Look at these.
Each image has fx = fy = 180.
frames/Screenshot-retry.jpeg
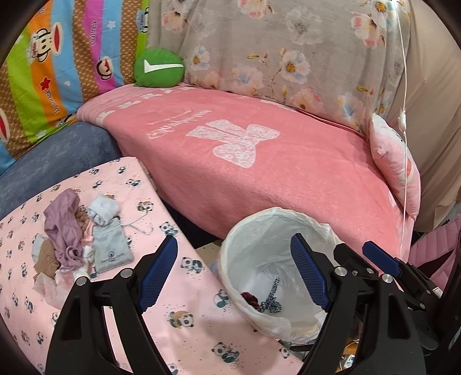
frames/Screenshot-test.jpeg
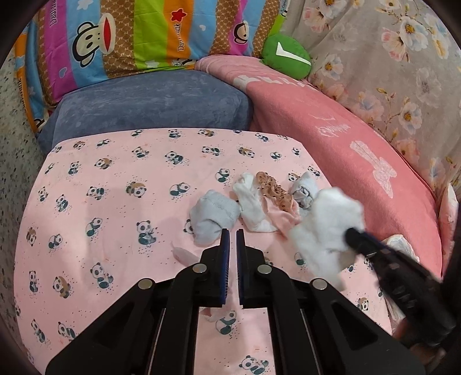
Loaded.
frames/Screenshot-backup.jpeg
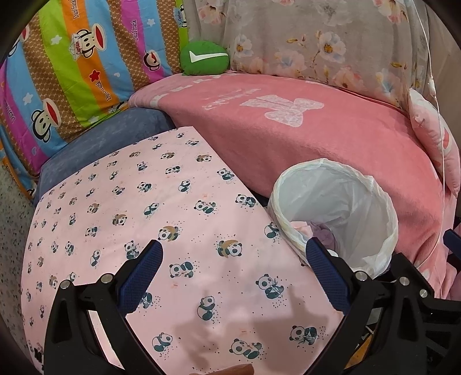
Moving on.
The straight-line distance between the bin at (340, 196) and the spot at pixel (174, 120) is sixty-seven centimetres.
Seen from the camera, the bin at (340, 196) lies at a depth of thirty-seven centimetres.
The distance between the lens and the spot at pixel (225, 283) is twenty-one centimetres.
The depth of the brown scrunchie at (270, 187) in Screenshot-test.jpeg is twenty-eight centimetres.
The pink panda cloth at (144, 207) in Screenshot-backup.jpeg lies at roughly thirty centimetres from the camera.
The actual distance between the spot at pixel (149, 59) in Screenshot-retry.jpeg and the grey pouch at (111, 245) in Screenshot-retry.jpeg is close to one hundred fourteen centimetres.
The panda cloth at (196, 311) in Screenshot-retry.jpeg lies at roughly twenty centimetres from the camera.
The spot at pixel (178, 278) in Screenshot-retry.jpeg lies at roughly twenty-four centimetres from the camera.
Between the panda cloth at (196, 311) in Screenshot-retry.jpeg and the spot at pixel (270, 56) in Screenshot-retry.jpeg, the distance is one hundred centimetres.
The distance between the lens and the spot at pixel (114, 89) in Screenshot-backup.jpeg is seventy-three centimetres.
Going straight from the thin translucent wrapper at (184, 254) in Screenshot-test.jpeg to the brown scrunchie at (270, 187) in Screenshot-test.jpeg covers sixteen centimetres.
